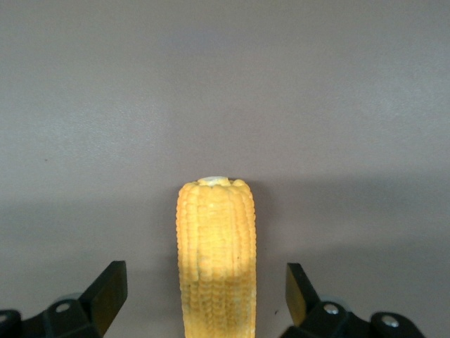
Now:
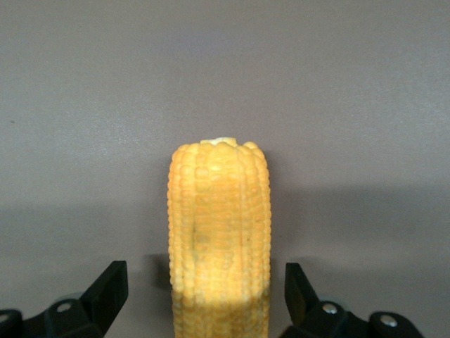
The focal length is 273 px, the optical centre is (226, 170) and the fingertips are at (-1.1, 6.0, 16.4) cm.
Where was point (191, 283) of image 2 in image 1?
[196, 290]
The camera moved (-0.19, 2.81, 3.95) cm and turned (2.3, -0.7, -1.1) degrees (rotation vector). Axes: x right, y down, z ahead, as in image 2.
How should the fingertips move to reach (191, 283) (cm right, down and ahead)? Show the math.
Same point in image 1: (196, 290)
Lens distortion: small
Without the rotation = (196, 290) rotated by (-2.3, 0.7, 1.1) degrees = (196, 303)
Shift in y = 303 - 283 = 20 px
Pixels from centre = 303 - 170 = 133 px
Depth = (focal length * move down - pixels from centre * move ahead) / shift = (273 * 2.81 - 133 * 3.95) / 20 = (767.13 - 525.35) / 20 = 241.78 / 20 = 12.1 cm
Right of the camera = (x - centre x) * depth / focal length = (191 - 226) * 12.1 / 273 = -1.6 cm
Down from the camera = (y - centre y) * depth / focal length = (283 - 170) * 12.1 / 273 = 5.0 cm
From the fingertips = (right, down, depth) - fingertips = (-1.6, 5.0, 12.1) - (-1.1, 6.0, 16.4) = (-0.5, -1.0, -4.3) cm
Would closing now pinch that exact spot? maybe
